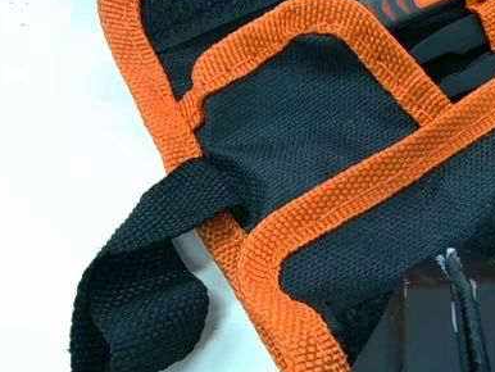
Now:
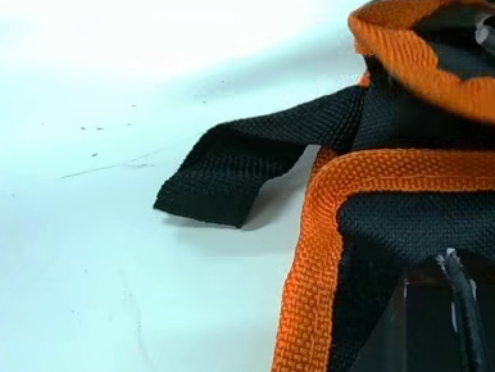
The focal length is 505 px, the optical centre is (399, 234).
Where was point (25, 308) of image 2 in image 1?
out of view
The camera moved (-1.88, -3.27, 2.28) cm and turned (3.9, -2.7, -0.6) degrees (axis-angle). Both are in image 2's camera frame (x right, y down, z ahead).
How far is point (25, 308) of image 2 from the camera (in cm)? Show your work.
In image 1: out of view, so can't triangulate
Depth by eye: about 11.4 cm
